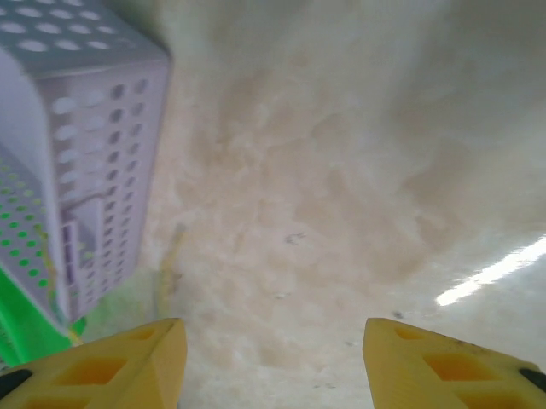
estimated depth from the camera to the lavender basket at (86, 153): 17.6 cm
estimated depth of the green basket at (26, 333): 39.4 cm
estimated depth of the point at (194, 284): 29.0 cm
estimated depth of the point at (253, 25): 15.6 cm
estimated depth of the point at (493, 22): 10.9 cm
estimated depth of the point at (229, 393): 35.1 cm
